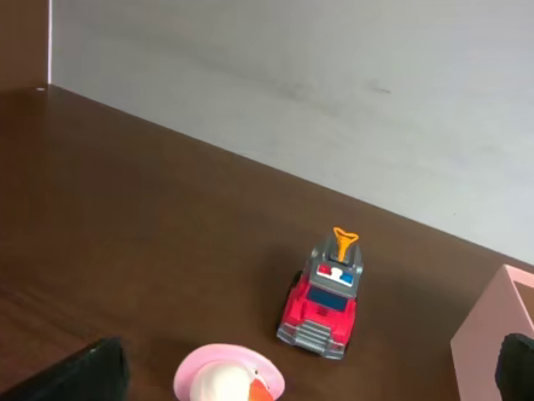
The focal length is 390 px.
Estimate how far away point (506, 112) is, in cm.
54.1
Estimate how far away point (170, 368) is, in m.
0.276
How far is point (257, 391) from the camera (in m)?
0.228
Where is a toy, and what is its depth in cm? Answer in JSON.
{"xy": [320, 308], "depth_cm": 31.2}
